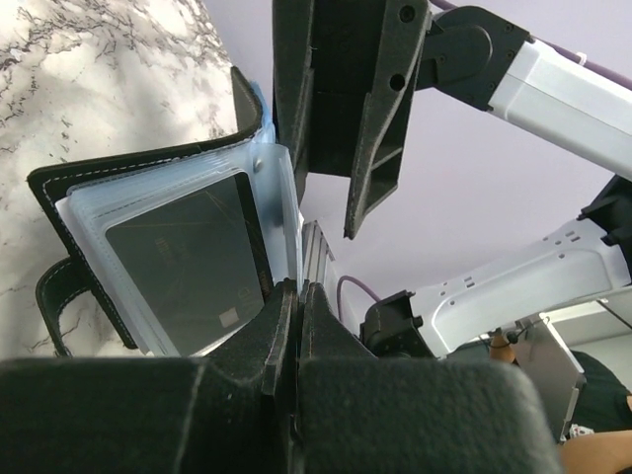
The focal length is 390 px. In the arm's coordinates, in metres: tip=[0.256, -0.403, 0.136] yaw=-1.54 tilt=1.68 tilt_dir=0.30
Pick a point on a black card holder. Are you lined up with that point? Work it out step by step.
Black card holder: at (66, 286)
Where the gripper would land, going straight down: (149, 341)
Error right in the picture ≈ -0.026 m
Error up in the picture ≈ 0.027 m
Picture right, in the arm's axes = (cos(yaw), sin(yaw)) = (cos(-1.54), sin(-1.54)) = (0.031, -1.000)
Picture up, in the arm's axes = (-sin(yaw), cos(yaw)) = (1.000, 0.031)
Move = error right · picture right + error up · picture up = -0.026 · (0.031, -1.000) + 0.027 · (1.000, 0.031) = (0.026, 0.027) m
Target = tip + move = (0.256, -0.403) + (0.026, 0.027) = (0.282, -0.376) m
Distance to move = √(0.026² + 0.027²) = 0.037 m
Lined up (within 0.02 m)? 0.037 ≥ 0.02, so no
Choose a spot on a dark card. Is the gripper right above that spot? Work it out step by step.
Dark card: at (194, 257)
Where the gripper would land, going straight down: (149, 341)
Error right in the picture ≈ -0.021 m (measured in the arm's xy plane; from this camera angle, the point appears right of the landing spot)
Error up in the picture ≈ 0.019 m
Picture right, in the arm's axes = (cos(yaw), sin(yaw)) = (cos(-1.54), sin(-1.54)) = (0.031, -1.000)
Picture up, in the arm's axes = (-sin(yaw), cos(yaw)) = (1.000, 0.031)
Move = error right · picture right + error up · picture up = -0.021 · (0.031, -1.000) + 0.019 · (1.000, 0.031) = (0.018, 0.022) m
Target = tip + move = (0.256, -0.403) + (0.018, 0.022) = (0.274, -0.381) m
Distance to move = √(0.018² + 0.022²) = 0.028 m
Lined up (within 0.02 m)? 0.028 ≥ 0.02, so no
